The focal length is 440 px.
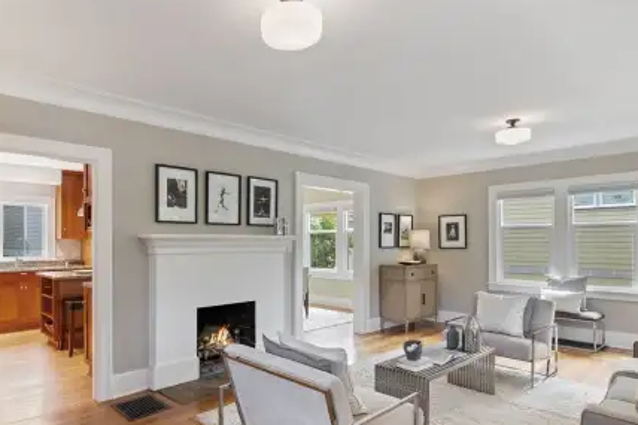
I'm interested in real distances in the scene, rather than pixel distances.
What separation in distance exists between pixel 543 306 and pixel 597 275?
6.12 feet

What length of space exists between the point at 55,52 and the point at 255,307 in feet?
9.83

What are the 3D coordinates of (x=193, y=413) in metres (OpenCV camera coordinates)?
(-0.99, 1.57, 3.22)

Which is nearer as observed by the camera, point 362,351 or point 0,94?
point 0,94

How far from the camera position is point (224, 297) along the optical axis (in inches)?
169

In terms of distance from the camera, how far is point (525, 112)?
451 centimetres

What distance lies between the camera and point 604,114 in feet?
15.3

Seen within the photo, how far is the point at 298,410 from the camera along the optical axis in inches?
78.3

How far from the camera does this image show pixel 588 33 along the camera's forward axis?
287 cm

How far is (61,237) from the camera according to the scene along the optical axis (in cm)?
662

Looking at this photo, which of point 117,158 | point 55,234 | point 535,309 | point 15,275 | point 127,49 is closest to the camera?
point 127,49

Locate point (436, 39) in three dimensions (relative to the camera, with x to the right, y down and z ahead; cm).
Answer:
(67, -102, 283)

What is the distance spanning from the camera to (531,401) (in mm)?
3767

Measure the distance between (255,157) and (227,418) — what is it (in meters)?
2.75

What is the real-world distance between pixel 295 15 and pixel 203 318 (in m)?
3.13

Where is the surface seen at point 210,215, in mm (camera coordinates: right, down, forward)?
(-1105, 35, 4337)

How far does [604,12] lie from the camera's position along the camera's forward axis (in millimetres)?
2624

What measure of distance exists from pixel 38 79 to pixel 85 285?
2.23m

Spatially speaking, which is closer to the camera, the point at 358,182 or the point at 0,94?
the point at 0,94

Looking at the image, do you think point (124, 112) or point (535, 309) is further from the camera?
point (535, 309)

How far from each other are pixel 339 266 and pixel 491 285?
121 inches

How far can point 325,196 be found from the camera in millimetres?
9276

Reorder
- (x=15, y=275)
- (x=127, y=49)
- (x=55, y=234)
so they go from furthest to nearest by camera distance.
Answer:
(x=55, y=234) → (x=15, y=275) → (x=127, y=49)
